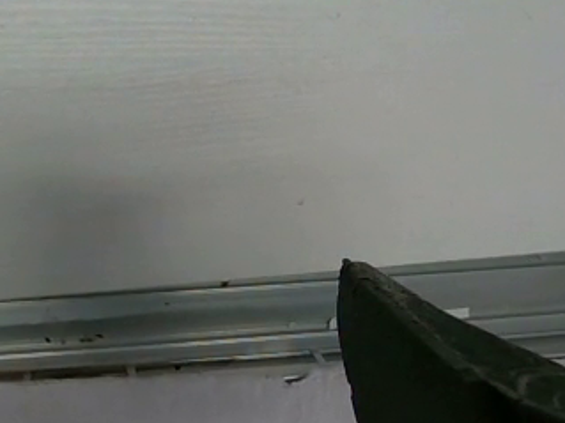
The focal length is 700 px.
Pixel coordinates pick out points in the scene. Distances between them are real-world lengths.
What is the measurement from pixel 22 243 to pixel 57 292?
0.097ft

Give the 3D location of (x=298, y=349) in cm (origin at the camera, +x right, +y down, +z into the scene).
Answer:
(0.7, 6.8, 35.1)

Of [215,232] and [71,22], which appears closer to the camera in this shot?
[71,22]

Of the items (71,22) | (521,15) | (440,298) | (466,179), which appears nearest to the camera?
(71,22)

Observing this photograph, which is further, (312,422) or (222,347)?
(312,422)

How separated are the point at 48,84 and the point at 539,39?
20.8 centimetres

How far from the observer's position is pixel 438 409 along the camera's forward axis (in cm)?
9.7

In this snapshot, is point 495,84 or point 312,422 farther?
point 312,422

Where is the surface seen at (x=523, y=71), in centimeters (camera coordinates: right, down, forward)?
(10.3, -6.1, 32.0)

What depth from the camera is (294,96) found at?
0.30m

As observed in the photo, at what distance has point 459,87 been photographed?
31.5cm

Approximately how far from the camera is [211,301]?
1.076 feet

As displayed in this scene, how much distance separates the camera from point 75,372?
32.4 cm

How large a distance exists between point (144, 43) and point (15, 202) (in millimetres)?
87

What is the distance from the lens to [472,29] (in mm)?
306

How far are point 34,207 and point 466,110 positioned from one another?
0.633ft

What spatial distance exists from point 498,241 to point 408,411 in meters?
0.26

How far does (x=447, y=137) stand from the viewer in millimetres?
323

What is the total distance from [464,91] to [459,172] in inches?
1.50

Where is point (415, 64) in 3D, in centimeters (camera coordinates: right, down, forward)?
(5.5, -6.2, 30.5)

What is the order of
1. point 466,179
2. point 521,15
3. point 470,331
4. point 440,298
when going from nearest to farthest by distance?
point 470,331 → point 521,15 → point 466,179 → point 440,298

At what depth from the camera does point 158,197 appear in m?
0.30

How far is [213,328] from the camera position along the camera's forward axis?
33.5 centimetres
